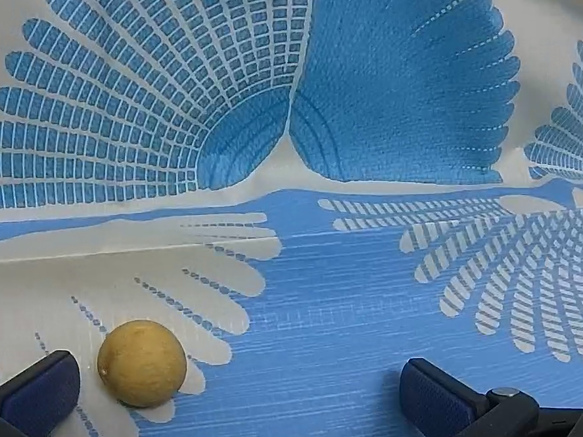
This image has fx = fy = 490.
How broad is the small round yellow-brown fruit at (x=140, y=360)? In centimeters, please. 2.5 cm.
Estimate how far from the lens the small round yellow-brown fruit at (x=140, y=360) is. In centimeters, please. 13.6 cm.
